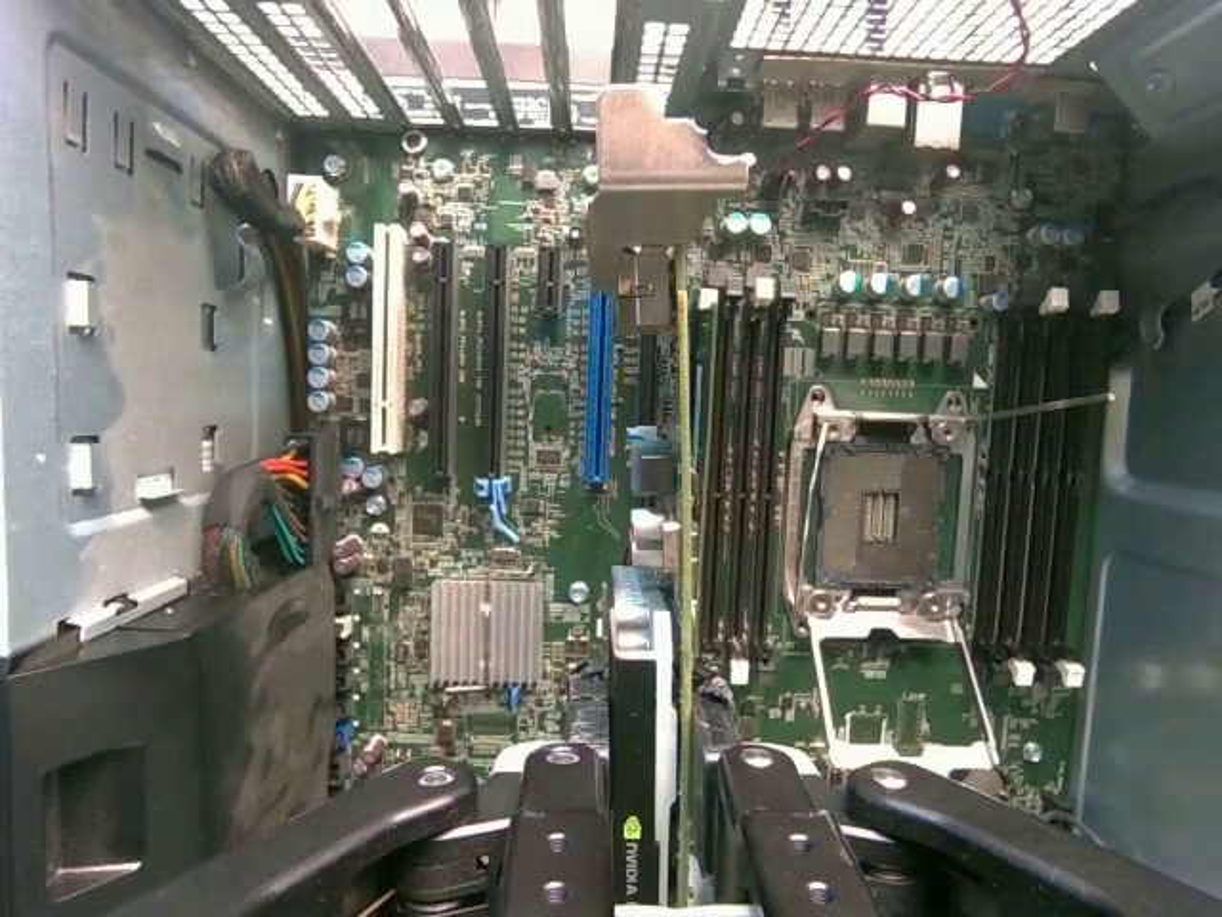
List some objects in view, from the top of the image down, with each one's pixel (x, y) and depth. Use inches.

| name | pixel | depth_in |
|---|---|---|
| black cable bundle | [235, 176] | 9.0 |
| black ram slot | [550, 272] | 11.4 |
| green computer motherboard | [905, 279] | 11.6 |
| black ram slot | [445, 285] | 11.4 |
| black ram slot | [497, 298] | 11.5 |
| blue pcie slot | [602, 306] | 11.5 |
| black ram slot | [1009, 329] | 11.8 |
| black ram slot | [772, 346] | 11.6 |
| white pci slot | [388, 363] | 11.3 |
| black ram slot | [737, 379] | 11.7 |
| black ram slot | [646, 404] | 11.7 |
| black ram slot | [751, 419] | 11.8 |
| cpu socket | [879, 511] | 12.0 |
| black ram slot | [1045, 547] | 12.1 |
| black ram slot | [711, 625] | 12.0 |
| silver heatsink | [482, 633] | 11.9 |

